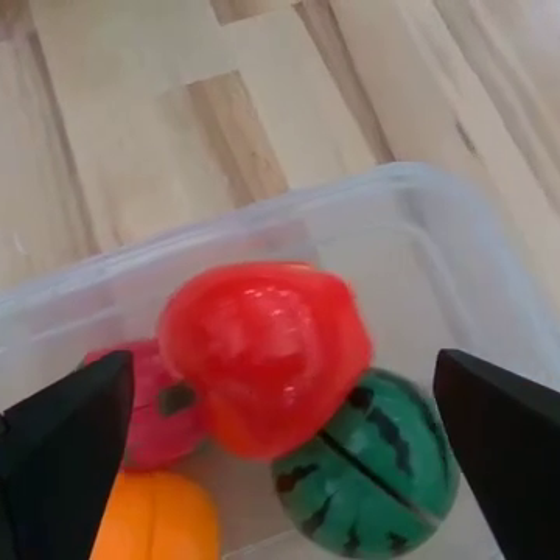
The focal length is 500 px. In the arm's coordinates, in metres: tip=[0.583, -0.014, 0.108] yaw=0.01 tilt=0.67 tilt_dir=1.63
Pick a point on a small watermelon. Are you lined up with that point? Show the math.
Small watermelon: pixel (363, 469)
Spot straight below the gripper: (291, 383)
Gap right in the image: about 0.022 m
Gap up in the image: about -0.022 m
Image right, in the arm's axes = (cos(yaw), sin(yaw)) = (cos(0.01), sin(0.01)) = (1.000, 0.010)
Image up, in the arm's axes = (-sin(yaw), cos(yaw)) = (-0.010, 1.000)
Move = gap right * image right + gap up * image up = 0.022 * (1.000, 0.010) + (-0.022) * (-0.010, 1.000) = (0.022, -0.022) m
Target = tip + move = (0.583, -0.014) + (0.022, -0.022) = (0.605, -0.036) m
Length of the move = sqrt(0.022^2 + (-0.022)^2) = 0.031 m
Lined up (within 0.02 m)? 0.031 >= 0.02, so no
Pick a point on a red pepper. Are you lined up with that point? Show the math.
Red pepper: pixel (262, 350)
Spot straight below the gripper: (291, 383)
Gap right in the image: about -0.007 m
Gap up in the image: about 0.008 m
Image right, in the arm's axes = (cos(yaw), sin(yaw)) = (cos(0.01), sin(0.01)) = (1.000, 0.010)
Image up, in the arm's axes = (-sin(yaw), cos(yaw)) = (-0.010, 1.000)
Move = gap right * image right + gap up * image up = -0.007 * (1.000, 0.010) + 0.008 * (-0.010, 1.000) = (-0.007, 0.008) m
Target = tip + move = (0.583, -0.014) + (-0.007, 0.008) = (0.576, -0.006) m
Length of the move = sqrt((-0.007)^2 + 0.008^2) = 0.011 m
Lined up (within 0.02 m)? 0.011 < 0.02, so yes
